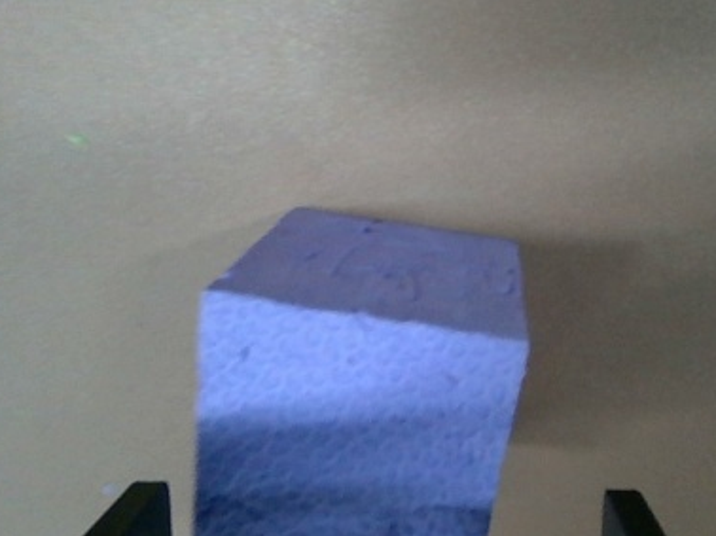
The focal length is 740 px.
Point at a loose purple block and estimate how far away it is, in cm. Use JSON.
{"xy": [362, 410], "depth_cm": 13.6}
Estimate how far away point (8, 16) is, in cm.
18.3
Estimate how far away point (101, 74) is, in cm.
18.5
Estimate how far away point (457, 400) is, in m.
0.133
